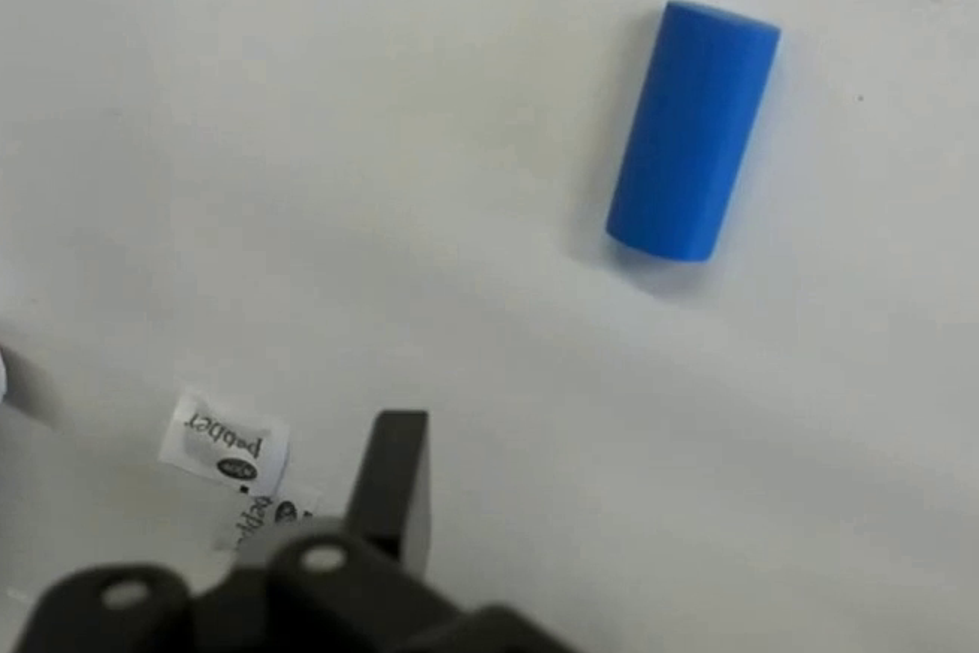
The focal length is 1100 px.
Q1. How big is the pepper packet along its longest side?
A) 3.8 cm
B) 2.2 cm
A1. A)

